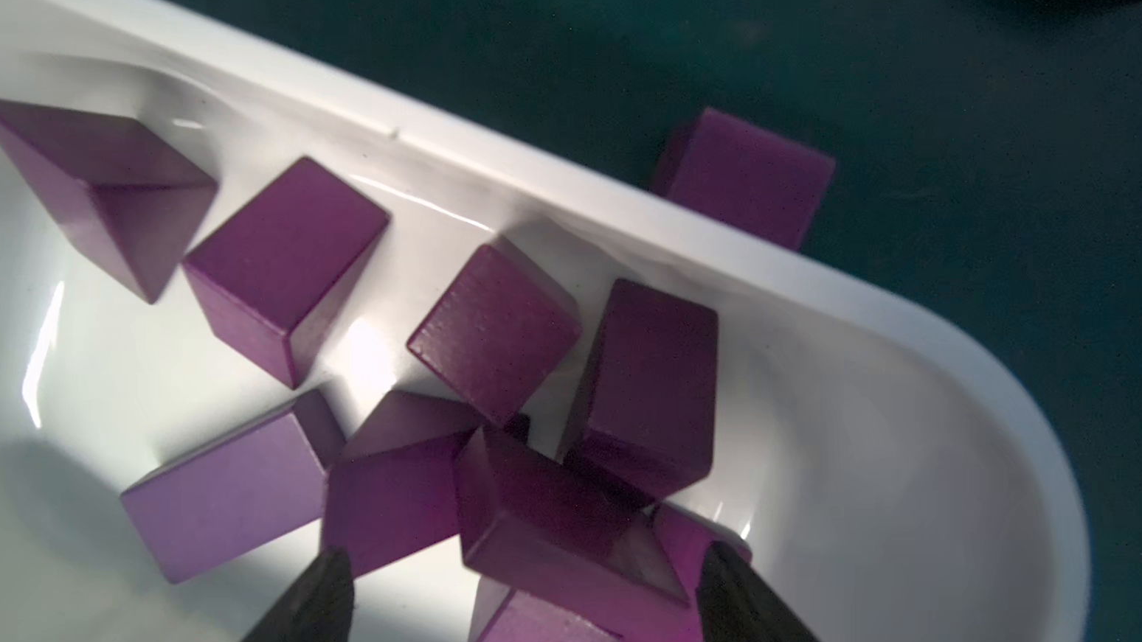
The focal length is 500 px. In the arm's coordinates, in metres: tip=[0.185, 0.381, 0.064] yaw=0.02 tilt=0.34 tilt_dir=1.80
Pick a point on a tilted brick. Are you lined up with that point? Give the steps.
Tilted brick: pixel (572, 524)
Where the gripper would land: (517, 569)
Offset right in the image: about 0.011 m
Offset up in the image: about 0.005 m
Image right, in the arm's axes = (cos(yaw), sin(yaw)) = (cos(0.02), sin(0.02)) = (1.000, 0.020)
Image up, in the arm's axes = (-sin(yaw), cos(yaw)) = (-0.020, 1.000)
Move = offset right * image right + offset up * image up = 0.011 * (1.000, 0.020) + 0.005 * (-0.020, 1.000) = (0.011, 0.005) m
Goal = tip + move = (0.185, 0.381) + (0.011, 0.005) = (0.196, 0.386) m
Distance to move = sqrt(0.011^2 + 0.005^2) = 0.012 m
Lined up (within 0.02 m)? 0.012 < 0.02, so yes
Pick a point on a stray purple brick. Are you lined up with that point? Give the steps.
Stray purple brick: pixel (746, 178)
Where the gripper would land: (517, 569)
Offset right in the image: about 0.046 m
Offset up in the image: about 0.073 m
Image right, in the arm's axes = (cos(yaw), sin(yaw)) = (cos(0.02), sin(0.02)) = (1.000, 0.020)
Image up, in the arm's axes = (-sin(yaw), cos(yaw)) = (-0.020, 1.000)
Move = offset right * image right + offset up * image up = 0.046 * (1.000, 0.020) + 0.073 * (-0.020, 1.000) = (0.045, 0.074) m
Goal = tip + move = (0.185, 0.381) + (0.045, 0.074) = (0.230, 0.455) m
Distance to move = sqrt(0.045^2 + 0.074^2) = 0.087 m
Lined up (within 0.02 m)? 0.087 >= 0.02, so no
